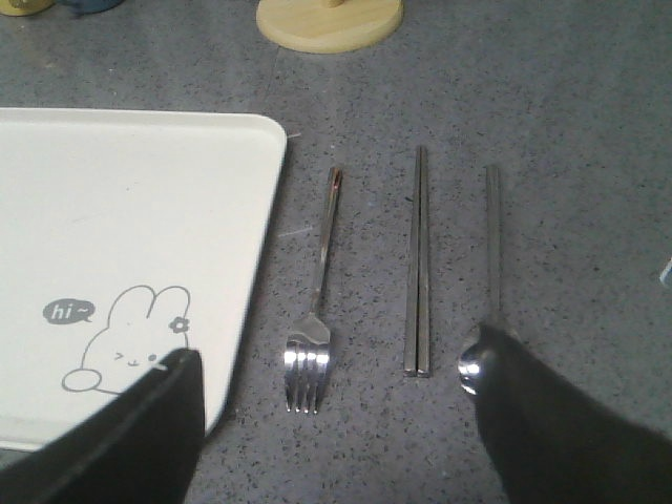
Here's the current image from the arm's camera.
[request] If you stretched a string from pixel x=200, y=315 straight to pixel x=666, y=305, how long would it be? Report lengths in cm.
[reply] 27.2 centimeters
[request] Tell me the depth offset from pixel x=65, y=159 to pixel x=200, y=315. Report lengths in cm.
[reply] -9.6 centimeters
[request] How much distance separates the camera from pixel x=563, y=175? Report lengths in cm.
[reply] 37.1 centimeters
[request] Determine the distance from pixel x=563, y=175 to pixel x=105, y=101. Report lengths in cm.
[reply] 38.2 centimeters
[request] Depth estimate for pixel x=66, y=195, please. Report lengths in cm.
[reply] 38.2 centimeters
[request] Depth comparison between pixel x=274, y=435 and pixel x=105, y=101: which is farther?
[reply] pixel x=105, y=101
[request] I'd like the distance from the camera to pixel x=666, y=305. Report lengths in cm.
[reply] 30.1 centimeters
